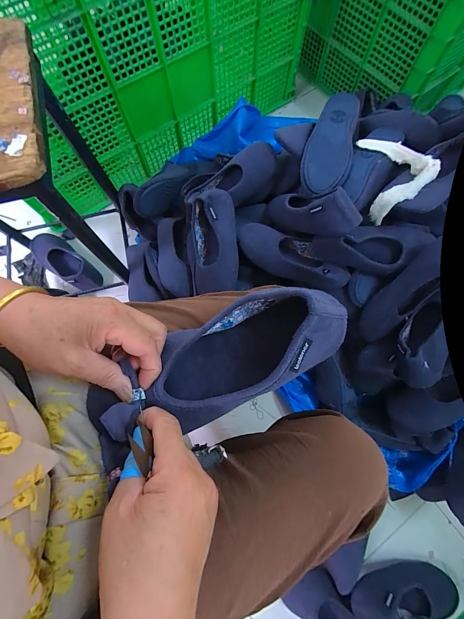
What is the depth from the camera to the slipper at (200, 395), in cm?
24.4
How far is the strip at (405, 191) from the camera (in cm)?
56.2
